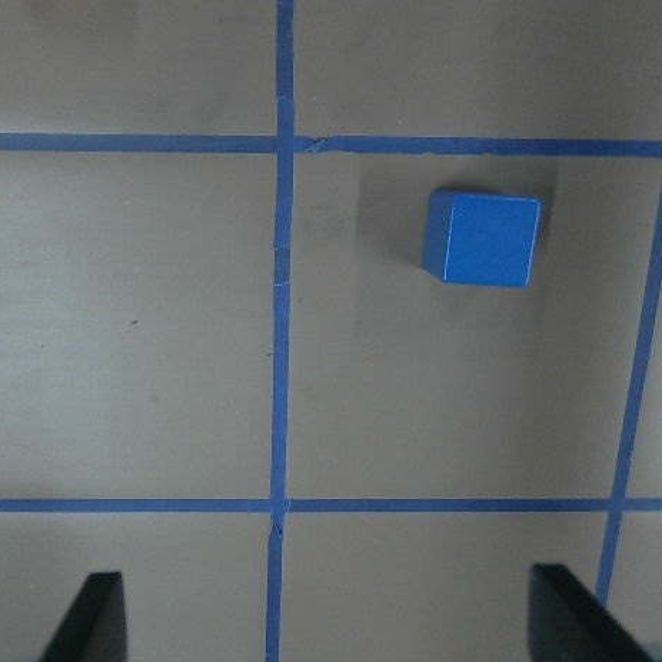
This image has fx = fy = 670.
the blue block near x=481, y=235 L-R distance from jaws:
right by 10.2 cm
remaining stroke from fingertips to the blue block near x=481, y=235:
21.9 cm
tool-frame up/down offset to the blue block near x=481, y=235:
up by 9.4 cm
